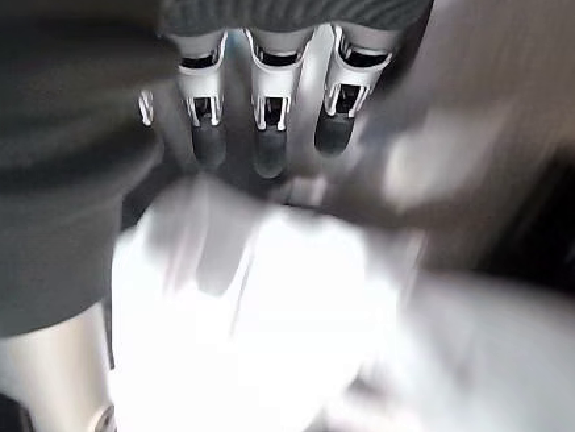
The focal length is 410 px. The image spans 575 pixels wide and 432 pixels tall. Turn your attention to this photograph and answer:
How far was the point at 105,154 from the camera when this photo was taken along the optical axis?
0.196ft

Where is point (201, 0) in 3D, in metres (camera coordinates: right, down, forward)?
(-0.014, -0.035, 0.072)

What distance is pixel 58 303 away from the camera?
2.59 inches

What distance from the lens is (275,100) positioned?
0.169 metres

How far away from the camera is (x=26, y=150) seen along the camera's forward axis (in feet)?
0.168

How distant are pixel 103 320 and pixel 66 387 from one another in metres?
0.015

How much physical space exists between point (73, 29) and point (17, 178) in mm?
20

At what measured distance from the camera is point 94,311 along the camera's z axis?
2.86 inches

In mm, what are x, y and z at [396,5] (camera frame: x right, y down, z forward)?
(20, -40, 91)

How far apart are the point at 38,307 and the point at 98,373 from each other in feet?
0.075

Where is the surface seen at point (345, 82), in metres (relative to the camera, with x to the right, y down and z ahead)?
(0.018, -0.044, 0.151)

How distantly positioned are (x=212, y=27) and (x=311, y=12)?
1.9 centimetres

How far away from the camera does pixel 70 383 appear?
0.239 ft

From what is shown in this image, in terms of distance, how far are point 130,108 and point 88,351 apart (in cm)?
4.7

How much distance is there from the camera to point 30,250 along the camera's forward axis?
5.9cm

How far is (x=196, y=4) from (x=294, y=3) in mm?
18

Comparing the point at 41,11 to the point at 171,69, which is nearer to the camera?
the point at 41,11

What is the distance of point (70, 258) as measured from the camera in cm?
6.4

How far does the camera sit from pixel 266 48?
14.3 cm
